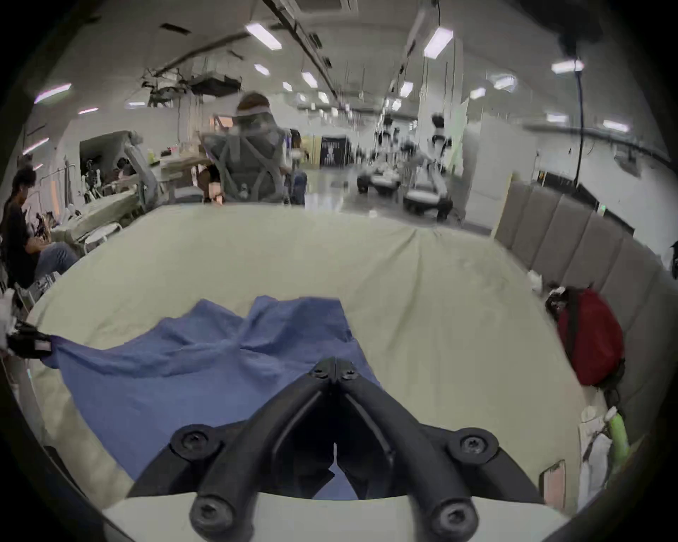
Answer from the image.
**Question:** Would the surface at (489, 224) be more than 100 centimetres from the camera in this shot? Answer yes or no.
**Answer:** yes

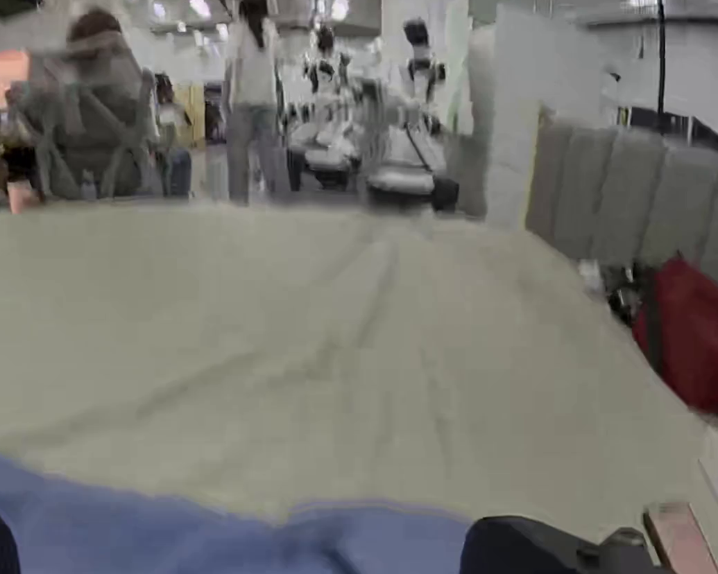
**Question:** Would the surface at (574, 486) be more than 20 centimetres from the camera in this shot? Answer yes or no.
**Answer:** yes

